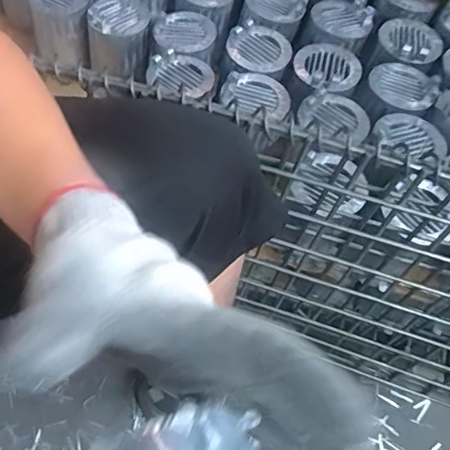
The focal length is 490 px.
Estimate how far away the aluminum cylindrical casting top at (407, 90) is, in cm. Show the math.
Edge pixels: (369, 72), (432, 103)
Physical span: about 9.0 cm
Apparent span = sqrt((432 - 369)^2 + (103 - 72)^2) = 70 px
Depth = focal length * physical span / apparent span = 490 * 9.0 / 70 = 63.0 cm
